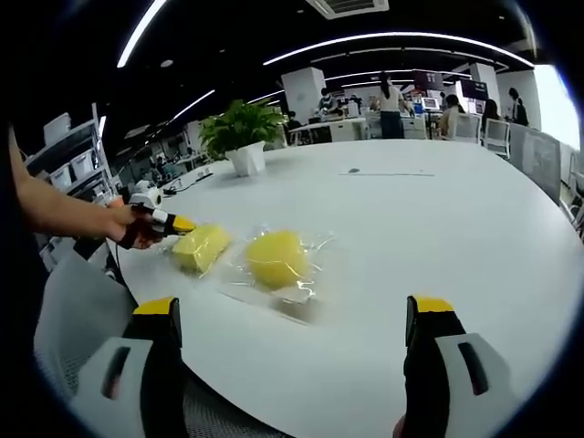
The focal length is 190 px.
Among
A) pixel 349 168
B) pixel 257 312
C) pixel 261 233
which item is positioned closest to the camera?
pixel 257 312

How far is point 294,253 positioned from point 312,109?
5403 millimetres

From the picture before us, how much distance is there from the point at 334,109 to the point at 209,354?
172.27 inches

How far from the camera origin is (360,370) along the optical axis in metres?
0.119

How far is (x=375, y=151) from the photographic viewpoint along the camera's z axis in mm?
729

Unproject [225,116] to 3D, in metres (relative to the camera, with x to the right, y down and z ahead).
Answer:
(-0.263, -0.389, 0.646)

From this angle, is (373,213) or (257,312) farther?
(373,213)

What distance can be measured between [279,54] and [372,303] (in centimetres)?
467.4

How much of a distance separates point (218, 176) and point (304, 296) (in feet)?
3.065

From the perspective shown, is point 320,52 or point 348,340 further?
point 320,52

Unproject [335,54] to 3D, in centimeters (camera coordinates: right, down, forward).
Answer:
(108.3, -418.1, 357.3)

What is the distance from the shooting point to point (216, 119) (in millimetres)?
660

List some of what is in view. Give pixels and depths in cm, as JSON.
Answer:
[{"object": "yellow block", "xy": [199, 246], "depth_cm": 30.0}, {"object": "potted plant", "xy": [240, 137], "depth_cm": 70.3}]

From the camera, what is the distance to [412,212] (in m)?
0.303

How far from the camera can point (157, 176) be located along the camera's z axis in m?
4.980

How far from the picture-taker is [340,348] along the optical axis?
0.480 ft

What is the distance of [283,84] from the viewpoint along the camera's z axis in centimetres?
461.1

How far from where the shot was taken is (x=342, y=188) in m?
0.462
